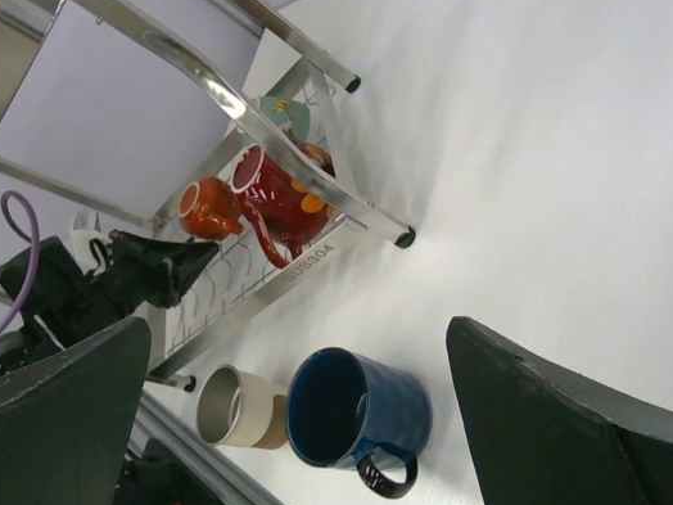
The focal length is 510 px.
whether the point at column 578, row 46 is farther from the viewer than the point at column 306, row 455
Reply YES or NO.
YES
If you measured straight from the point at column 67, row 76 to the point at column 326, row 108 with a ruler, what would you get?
0.479 m
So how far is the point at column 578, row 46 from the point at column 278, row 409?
0.425 m
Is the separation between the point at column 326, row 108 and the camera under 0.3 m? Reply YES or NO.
NO
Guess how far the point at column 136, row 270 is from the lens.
0.560 m
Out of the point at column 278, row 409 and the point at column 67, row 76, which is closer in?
the point at column 278, row 409
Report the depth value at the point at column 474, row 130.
0.488 m
